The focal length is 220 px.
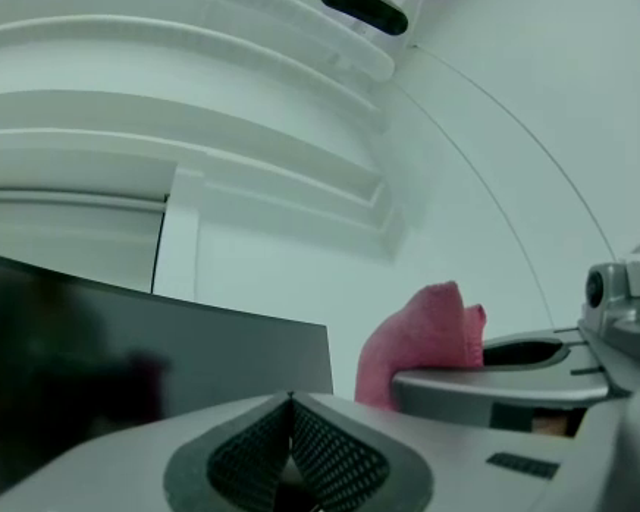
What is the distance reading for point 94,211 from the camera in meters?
0.550

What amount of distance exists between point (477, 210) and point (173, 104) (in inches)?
47.50

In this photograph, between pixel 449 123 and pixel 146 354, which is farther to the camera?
pixel 449 123

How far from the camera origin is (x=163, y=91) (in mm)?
584

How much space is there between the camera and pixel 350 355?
26.74 inches

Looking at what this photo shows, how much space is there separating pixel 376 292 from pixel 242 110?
895 mm

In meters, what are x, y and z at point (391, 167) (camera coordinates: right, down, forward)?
(0.389, -0.477, 1.175)

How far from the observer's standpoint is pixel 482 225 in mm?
818

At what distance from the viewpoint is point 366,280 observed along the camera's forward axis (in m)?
0.887

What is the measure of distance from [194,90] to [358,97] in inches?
24.56

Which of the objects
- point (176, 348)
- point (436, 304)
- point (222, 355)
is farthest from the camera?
point (222, 355)

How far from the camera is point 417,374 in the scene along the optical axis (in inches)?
3.85

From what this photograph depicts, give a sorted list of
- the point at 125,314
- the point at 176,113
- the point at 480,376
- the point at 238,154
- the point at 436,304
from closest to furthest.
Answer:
the point at 480,376, the point at 436,304, the point at 125,314, the point at 176,113, the point at 238,154

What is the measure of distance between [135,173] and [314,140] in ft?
2.371

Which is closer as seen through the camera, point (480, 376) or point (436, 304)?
point (480, 376)

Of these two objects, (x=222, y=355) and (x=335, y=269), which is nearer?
(x=222, y=355)

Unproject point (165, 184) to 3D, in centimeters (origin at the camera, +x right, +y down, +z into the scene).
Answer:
(-52.6, -26.6, 64.9)

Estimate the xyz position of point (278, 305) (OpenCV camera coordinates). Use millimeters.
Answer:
(-118, 142, 612)

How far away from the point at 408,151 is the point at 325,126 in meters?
0.448

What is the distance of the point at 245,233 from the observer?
0.657 meters

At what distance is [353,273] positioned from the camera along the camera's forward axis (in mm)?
860

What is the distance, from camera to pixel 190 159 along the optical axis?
0.642 metres

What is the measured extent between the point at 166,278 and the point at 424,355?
20.77 inches
